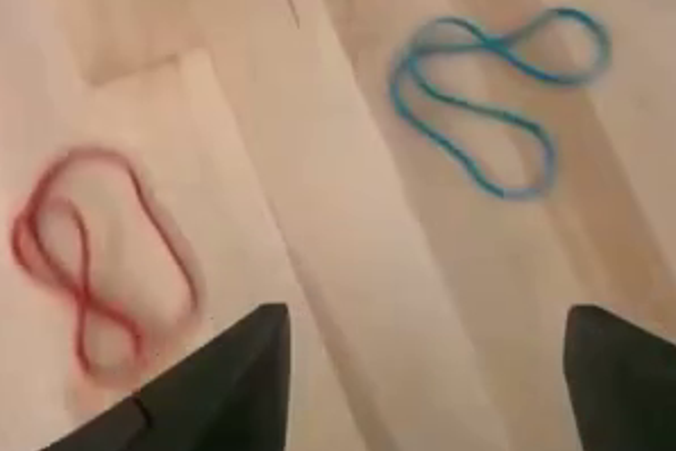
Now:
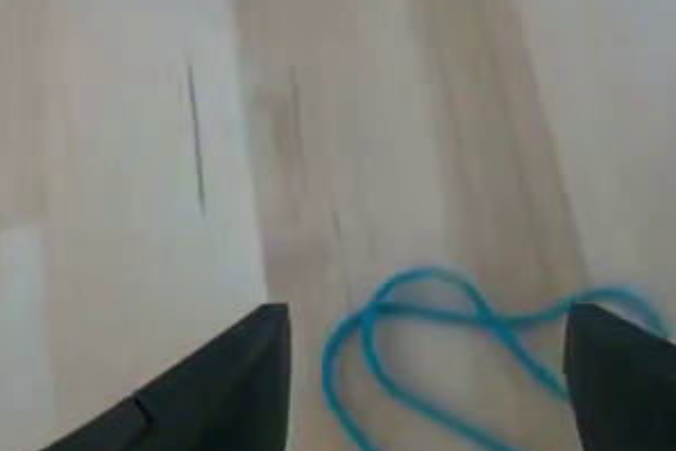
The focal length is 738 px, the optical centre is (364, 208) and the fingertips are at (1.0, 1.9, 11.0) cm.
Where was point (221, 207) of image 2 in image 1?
[308, 20]
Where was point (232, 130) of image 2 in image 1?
out of view
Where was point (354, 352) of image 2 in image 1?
[407, 80]
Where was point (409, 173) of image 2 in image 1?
out of view
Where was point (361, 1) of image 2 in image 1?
out of view
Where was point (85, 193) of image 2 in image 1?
[224, 26]
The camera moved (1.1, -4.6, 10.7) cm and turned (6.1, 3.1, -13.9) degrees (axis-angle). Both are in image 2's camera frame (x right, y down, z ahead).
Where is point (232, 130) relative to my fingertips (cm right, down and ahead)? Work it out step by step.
Same point in image 1: out of view, so can't triangulate
Depth ≈ 16.9 cm
Right of the camera = (x - centre x) × depth / focal length = (232 - 364) × 16.9 / 738 = -3.0 cm
Down from the camera = (y - centre y) × depth / focal length = (130 - 208) × 16.9 / 738 = -1.8 cm
From the fingertips = (right, down, depth) - fingertips = (-3.0, -1.8, 16.9) - (1.0, 1.9, 11.0) = (-4.0, -3.7, 5.9) cm
Between the fingers? no
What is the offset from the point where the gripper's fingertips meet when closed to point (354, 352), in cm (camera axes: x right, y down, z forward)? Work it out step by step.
Same point in image 1: (407, 80)
Lens distortion: small
Corrected for the turn = (407, 80) rotated by (-6.1, -3.1, 13.9) degrees = (387, 168)
Shift in y = 168 - 352 = -184 px
Pixels from centre = 168 - 208 = -40 px
Depth = (focal length × move down - pixels from centre × move ahead) / shift = (738 × (-4.6) - (-40) × 10.7) / (-184) = (-3394.8 - (-428)) / (-184) = -2966.8 / (-184) = 16.1 cm
Right of the camera = (x - centre x) × depth / focal length = (354 - 364) × 16.1 / 738 = -0.2 cm
Down from the camera = (y - centre y) × depth / focal length = (352 - 208) × 16.1 / 738 = 3.1 cm
From the fingertips = (right, down, depth) - fingertips = (-0.2, 3.1, 16.1) - (1.0, 1.9, 11.0) = (-1.2, 1.2, 5.1) cm
Between the fingers? no
